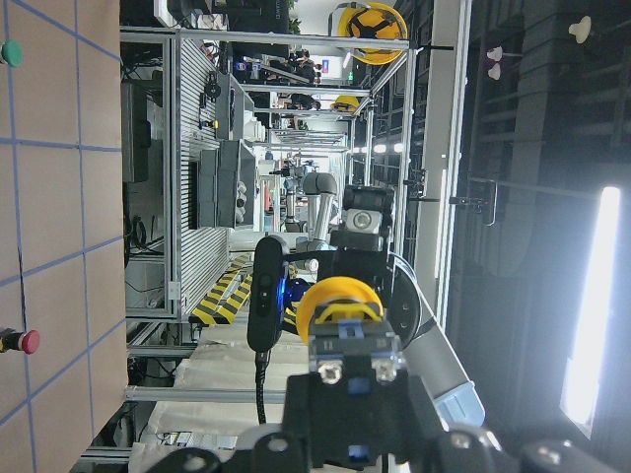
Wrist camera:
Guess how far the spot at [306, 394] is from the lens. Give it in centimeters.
14.1
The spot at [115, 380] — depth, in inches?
50.6
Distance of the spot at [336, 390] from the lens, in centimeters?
13.7
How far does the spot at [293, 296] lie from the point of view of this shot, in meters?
0.345
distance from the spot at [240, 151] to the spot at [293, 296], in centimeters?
196.0
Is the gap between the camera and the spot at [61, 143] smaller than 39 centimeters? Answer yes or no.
No
